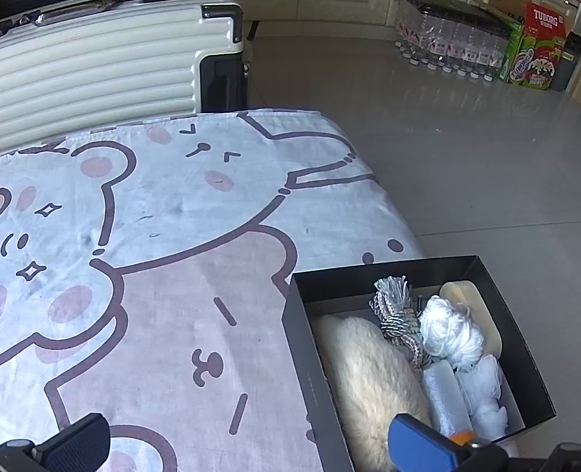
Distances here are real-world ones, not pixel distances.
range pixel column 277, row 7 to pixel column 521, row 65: 93.0 centimetres
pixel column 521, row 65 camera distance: 137.5 centimetres
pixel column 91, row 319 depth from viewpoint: 36.5 centimetres
